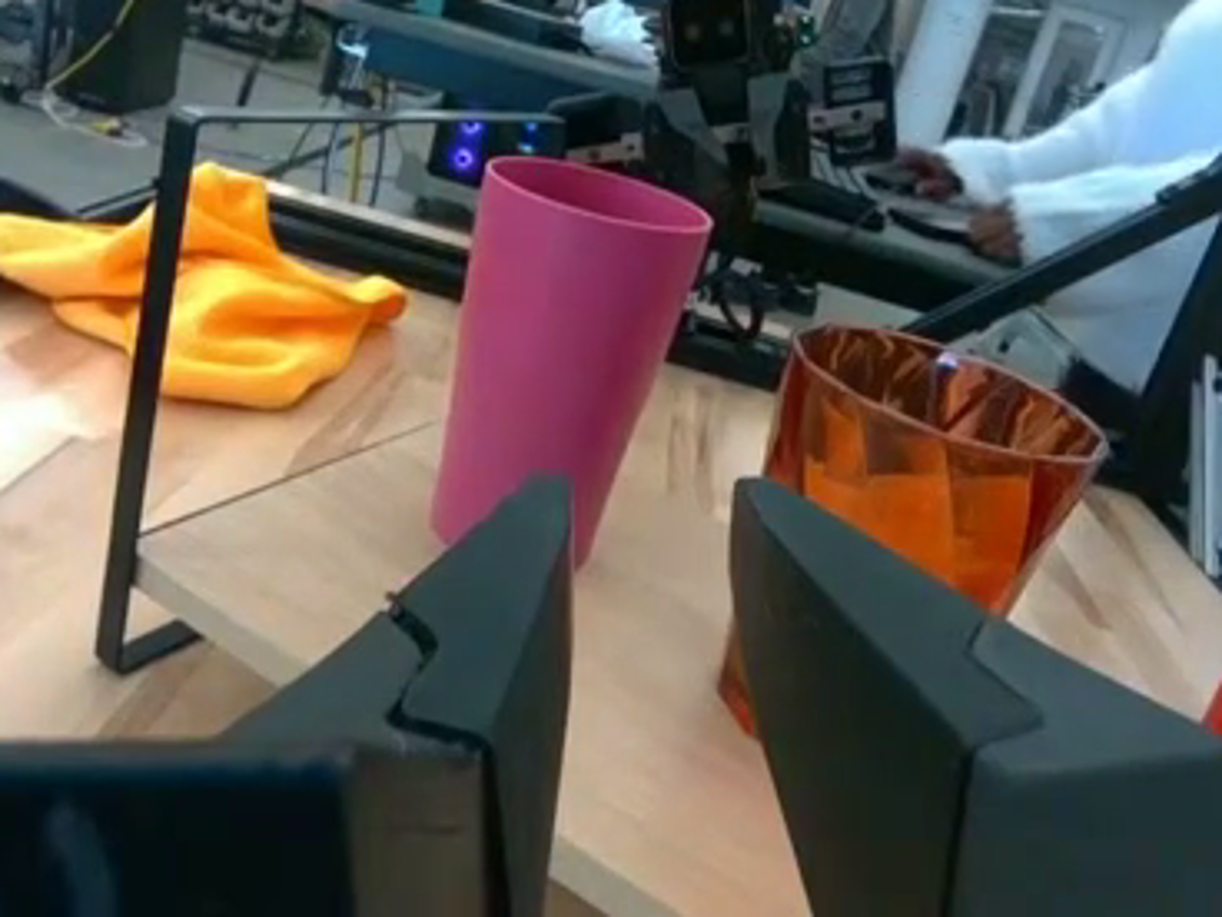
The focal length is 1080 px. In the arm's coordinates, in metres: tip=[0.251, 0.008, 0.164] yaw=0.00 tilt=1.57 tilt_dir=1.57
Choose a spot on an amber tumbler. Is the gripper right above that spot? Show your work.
Amber tumbler: pixel (941, 453)
Going straight down, the gripper lands: below the image
Gap right in the image: about 0.103 m
Gap up in the image: about 0.154 m
Image right, in the arm's axes = (cos(yaw), sin(yaw)) = (cos(0.00), sin(0.00)) = (1.000, 0.000)
Image up, in the arm's axes = (-sin(yaw), cos(yaw)) = (0.000, 1.000)
Move = gap right * image right + gap up * image up = 0.103 * (1.000, 0.000) + 0.154 * (0.000, 1.000) = (0.103, 0.154) m
Target = tip + move = (0.251, 0.008) + (0.103, 0.154) = (0.354, 0.162) m
Distance to move = sqrt(0.103^2 + 0.154^2) = 0.185 m
Lined up (within 0.02 m)? 0.185 >= 0.02, so no
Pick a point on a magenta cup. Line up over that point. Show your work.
Magenta cup: pixel (589, 240)
Going straight down, the gripper lands: below the image
Gap right in the image: about 0.006 m
Gap up in the image: about 0.220 m
Image right, in the arm's axes = (cos(yaw), sin(yaw)) = (cos(0.00), sin(0.00)) = (1.000, 0.000)
Image up, in the arm's axes = (-sin(yaw), cos(yaw)) = (0.000, 1.000)
Move = gap right * image right + gap up * image up = 0.006 * (1.000, 0.000) + 0.220 * (0.000, 1.000) = (0.006, 0.220) m
Target = tip + move = (0.251, 0.008) + (0.006, 0.220) = (0.257, 0.228) m
Distance to move = sqrt(0.006^2 + 0.220^2) = 0.220 m
Already lined up (within 0.02 m)? 0.220 >= 0.02, so no
